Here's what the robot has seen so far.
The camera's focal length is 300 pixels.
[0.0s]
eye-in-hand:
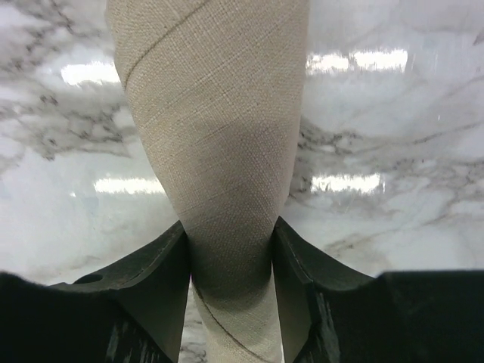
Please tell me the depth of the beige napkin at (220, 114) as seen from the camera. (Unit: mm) 100
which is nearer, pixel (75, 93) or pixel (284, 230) pixel (284, 230)
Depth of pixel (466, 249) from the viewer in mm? 157
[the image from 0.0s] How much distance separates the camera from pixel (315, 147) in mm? 141
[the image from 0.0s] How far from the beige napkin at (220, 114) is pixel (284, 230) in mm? 53
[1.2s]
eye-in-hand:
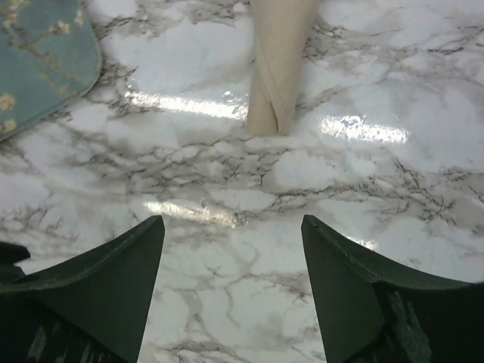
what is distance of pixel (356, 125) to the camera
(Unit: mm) 307
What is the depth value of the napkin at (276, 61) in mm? 270
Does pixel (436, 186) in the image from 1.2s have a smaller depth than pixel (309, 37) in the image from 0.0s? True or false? False
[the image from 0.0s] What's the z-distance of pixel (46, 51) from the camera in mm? 133
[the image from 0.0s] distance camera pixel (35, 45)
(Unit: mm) 133
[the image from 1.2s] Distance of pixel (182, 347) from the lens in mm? 395
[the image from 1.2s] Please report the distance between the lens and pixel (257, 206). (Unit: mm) 341
